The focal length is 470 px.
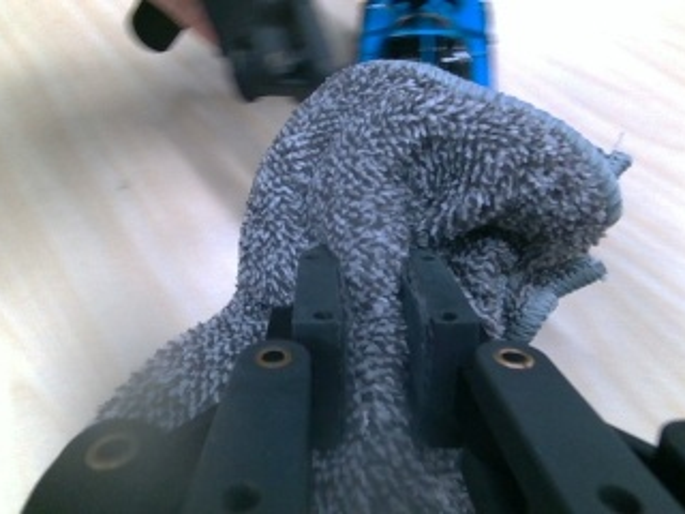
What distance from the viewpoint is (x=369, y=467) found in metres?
0.08

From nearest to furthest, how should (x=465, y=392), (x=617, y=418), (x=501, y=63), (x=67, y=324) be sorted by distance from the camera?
(x=465, y=392) < (x=617, y=418) < (x=67, y=324) < (x=501, y=63)

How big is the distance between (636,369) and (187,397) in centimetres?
16.8

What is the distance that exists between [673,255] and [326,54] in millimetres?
164

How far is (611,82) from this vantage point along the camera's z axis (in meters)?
0.24

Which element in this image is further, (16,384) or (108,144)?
(108,144)

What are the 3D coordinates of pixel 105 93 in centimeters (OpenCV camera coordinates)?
(-13.2, -9.2, 25.4)

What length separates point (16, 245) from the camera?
211mm

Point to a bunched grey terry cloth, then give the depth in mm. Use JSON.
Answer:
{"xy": [431, 180], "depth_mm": 101}

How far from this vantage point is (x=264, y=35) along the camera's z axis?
15.8 centimetres

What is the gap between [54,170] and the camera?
23.0 cm

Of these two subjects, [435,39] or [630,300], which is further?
[435,39]

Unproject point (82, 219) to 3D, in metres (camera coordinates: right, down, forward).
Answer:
(-0.124, -0.018, 0.216)

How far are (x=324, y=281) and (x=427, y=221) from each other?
0.101ft

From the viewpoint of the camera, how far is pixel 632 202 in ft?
0.69

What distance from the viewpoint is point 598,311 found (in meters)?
0.19

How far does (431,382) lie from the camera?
78 millimetres
